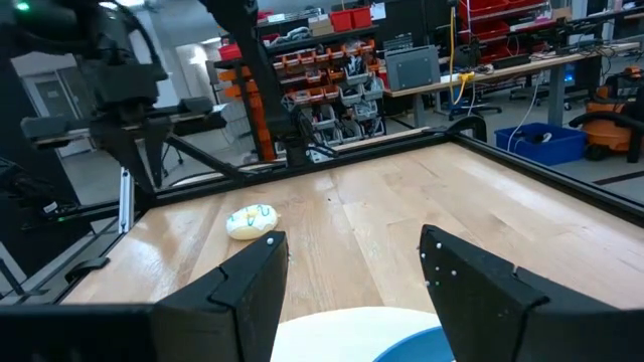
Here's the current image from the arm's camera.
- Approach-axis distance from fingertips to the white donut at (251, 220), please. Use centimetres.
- Around 35.1cm forward.
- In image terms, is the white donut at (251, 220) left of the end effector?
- yes
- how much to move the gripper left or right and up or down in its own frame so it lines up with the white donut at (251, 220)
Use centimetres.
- Go 12.3cm left and 17.3cm down.
